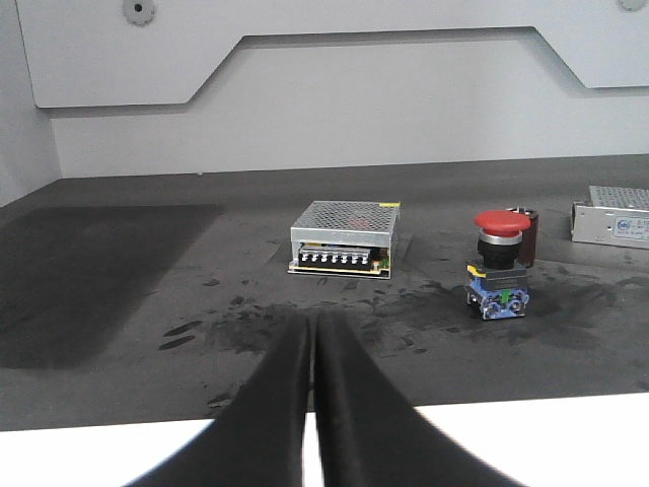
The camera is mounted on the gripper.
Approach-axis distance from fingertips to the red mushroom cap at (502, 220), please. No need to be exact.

24 cm

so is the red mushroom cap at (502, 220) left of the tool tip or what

no

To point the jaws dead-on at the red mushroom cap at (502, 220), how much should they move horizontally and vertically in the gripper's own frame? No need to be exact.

right 14 cm, down 6 cm

